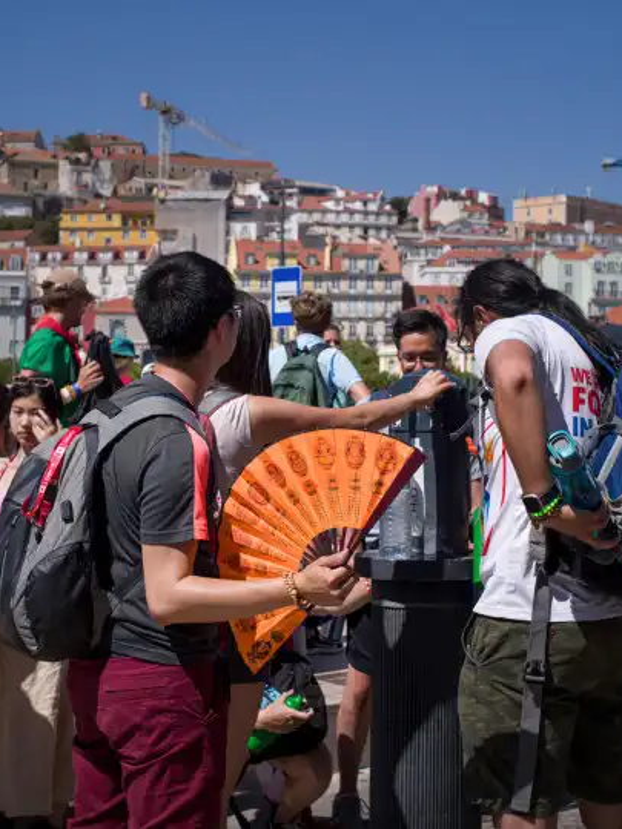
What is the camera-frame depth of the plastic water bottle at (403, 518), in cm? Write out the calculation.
Edges: (414, 475), (414, 560)
Physical size across the view ≈ 30.2 cm
Apparent size = 560 − 475 = 85 px
Focal length ≈ 1410 px
Depth = focal length × physical size / apparent size = 1410 × 30.2 / 85 = 501.0 cm
